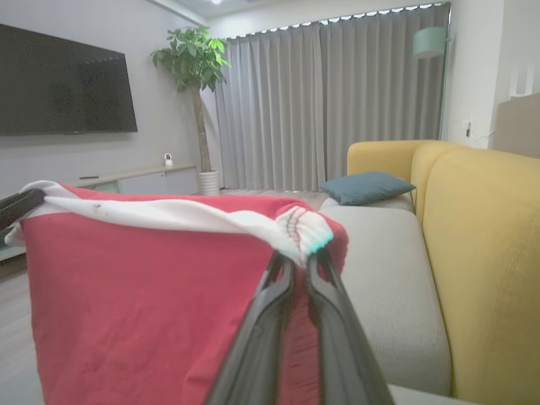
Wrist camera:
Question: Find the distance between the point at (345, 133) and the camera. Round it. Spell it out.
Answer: Three hundred sixty centimetres

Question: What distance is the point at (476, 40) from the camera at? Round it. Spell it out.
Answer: One hundred seventy-nine centimetres

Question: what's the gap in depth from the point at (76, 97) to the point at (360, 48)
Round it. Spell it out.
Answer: Eighty-eight centimetres

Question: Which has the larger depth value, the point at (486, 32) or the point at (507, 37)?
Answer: The point at (486, 32)

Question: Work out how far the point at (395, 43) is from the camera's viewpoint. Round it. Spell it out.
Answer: Three hundred fifteen centimetres

